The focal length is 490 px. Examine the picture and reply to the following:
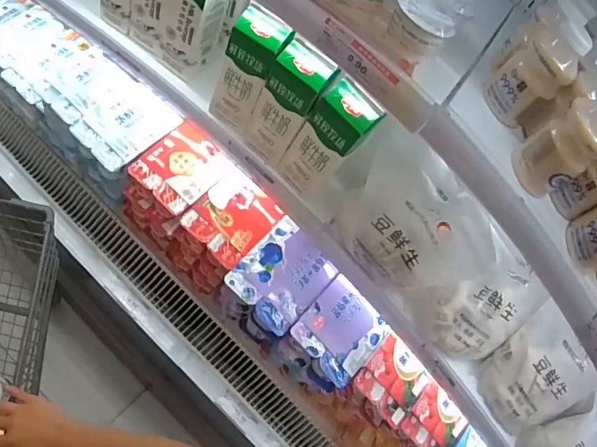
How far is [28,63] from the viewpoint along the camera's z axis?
0.899 meters

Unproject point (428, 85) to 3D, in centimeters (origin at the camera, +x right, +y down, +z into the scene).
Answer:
(15.1, -14.9, 50.9)

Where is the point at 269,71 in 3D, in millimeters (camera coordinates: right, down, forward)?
(-30, -211, 662)

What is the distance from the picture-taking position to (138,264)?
1.013 metres

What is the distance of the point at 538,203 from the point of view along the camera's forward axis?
0.501 metres

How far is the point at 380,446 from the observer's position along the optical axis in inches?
36.09

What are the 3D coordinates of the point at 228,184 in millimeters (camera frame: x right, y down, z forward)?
(-125, -69, 865)

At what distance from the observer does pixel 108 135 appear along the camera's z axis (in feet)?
2.660

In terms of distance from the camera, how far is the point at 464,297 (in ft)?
2.453

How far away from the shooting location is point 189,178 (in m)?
0.835

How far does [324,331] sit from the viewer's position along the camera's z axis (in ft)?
2.663

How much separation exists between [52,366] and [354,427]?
2.968 ft

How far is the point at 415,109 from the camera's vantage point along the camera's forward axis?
0.521m

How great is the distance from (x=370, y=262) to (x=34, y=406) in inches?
20.96
